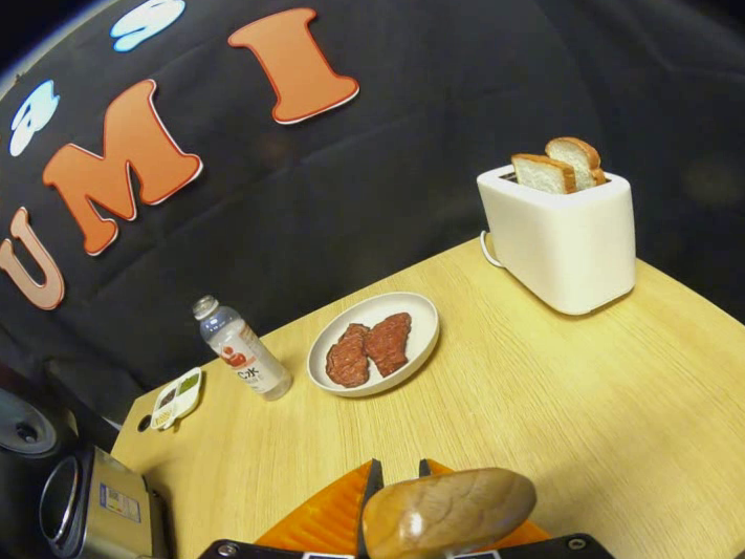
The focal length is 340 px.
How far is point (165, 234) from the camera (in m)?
0.525
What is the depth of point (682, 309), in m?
0.274
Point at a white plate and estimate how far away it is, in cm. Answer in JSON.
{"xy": [396, 302], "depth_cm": 49.9}
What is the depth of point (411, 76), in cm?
44.6
